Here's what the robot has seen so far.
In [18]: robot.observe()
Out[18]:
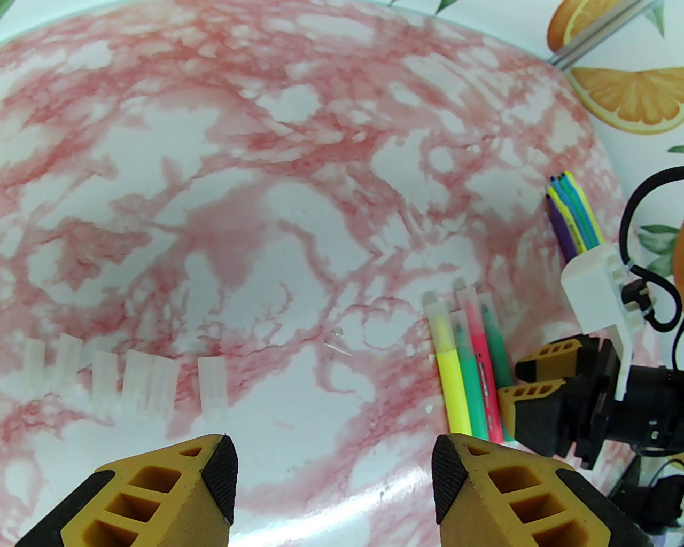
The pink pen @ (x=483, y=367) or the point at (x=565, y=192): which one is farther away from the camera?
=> The point at (x=565, y=192)
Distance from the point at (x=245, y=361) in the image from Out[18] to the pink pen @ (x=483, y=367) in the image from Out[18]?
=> 16.9 centimeters
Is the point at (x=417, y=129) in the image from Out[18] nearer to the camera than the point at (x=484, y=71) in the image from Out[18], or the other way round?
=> The point at (x=417, y=129) in the image from Out[18]
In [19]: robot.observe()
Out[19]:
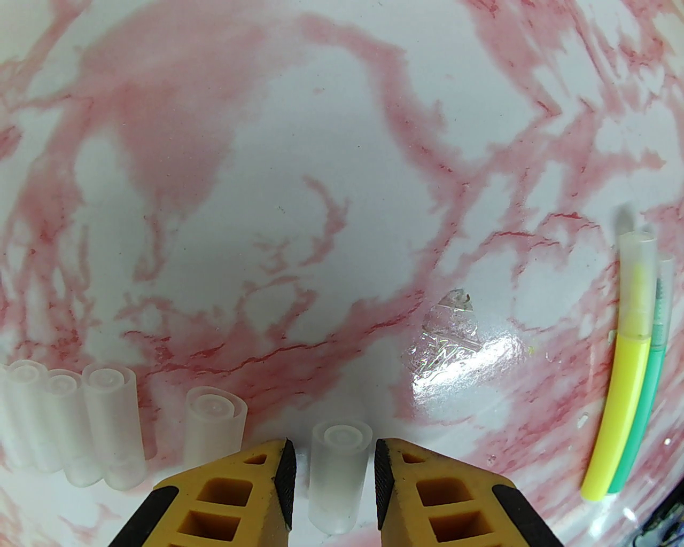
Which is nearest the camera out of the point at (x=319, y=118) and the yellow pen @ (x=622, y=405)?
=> The point at (x=319, y=118)
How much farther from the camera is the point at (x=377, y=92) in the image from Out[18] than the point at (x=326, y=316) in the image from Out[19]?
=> 20.6 centimeters
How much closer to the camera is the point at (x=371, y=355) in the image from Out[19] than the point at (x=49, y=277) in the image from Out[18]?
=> 7.9 centimeters
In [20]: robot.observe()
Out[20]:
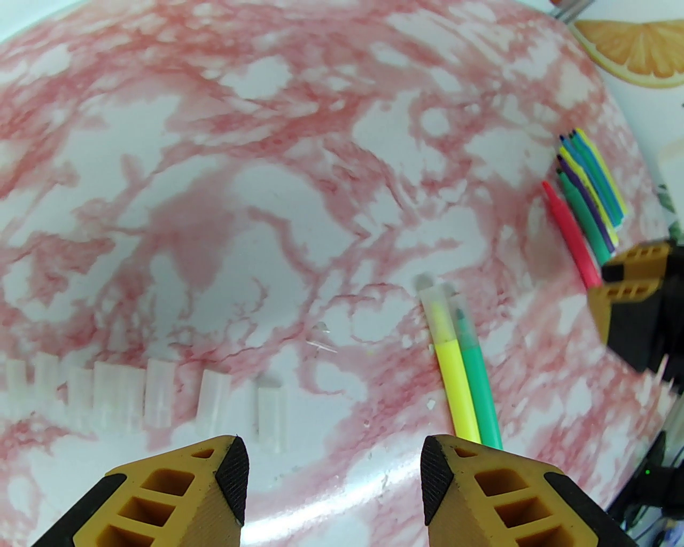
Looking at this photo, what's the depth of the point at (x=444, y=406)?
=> 21.6 centimeters
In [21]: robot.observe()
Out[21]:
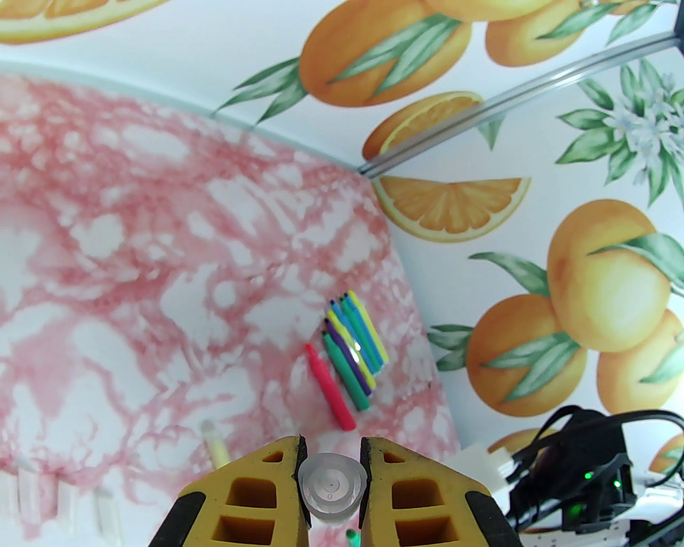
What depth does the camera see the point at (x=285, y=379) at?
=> 36.3 centimeters
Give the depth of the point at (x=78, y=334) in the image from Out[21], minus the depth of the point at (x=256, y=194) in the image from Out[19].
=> 13.0 centimeters
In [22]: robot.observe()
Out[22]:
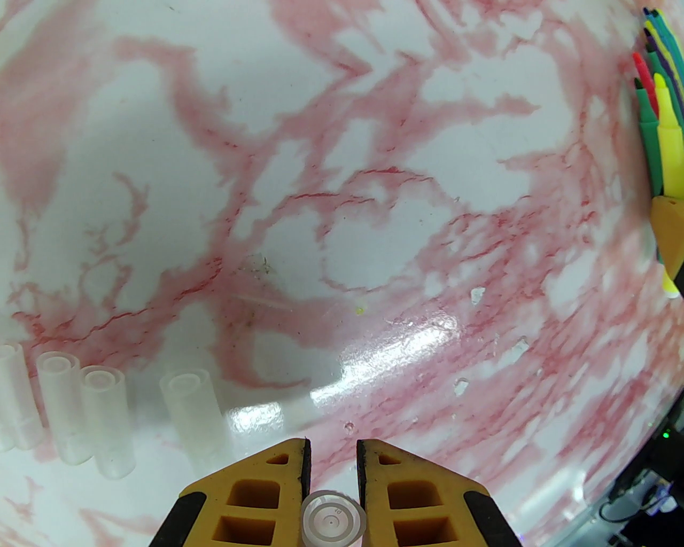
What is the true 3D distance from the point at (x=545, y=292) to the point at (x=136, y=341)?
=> 14.7 centimeters
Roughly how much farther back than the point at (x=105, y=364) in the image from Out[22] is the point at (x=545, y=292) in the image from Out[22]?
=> 3.8 centimeters
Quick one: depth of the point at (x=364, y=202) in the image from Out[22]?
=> 10.0 centimeters
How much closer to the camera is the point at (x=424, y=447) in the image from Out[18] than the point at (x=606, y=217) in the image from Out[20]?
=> 6.1 centimeters
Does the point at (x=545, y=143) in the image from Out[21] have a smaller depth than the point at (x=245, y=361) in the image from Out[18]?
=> No
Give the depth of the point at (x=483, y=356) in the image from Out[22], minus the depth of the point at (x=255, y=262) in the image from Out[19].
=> 4.6 centimeters
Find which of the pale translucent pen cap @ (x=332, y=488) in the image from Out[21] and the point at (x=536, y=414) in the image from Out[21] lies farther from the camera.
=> The point at (x=536, y=414) in the image from Out[21]
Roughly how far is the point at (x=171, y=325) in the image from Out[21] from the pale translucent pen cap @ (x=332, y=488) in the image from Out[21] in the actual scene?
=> 24.8 centimeters
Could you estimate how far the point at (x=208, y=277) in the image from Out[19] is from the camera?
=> 7.9 centimeters
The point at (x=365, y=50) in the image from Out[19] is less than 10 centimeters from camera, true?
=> Yes
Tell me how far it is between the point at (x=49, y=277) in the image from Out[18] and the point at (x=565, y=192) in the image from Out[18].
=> 49.7 centimeters
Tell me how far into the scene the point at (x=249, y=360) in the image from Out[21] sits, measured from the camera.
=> 33.5 centimeters
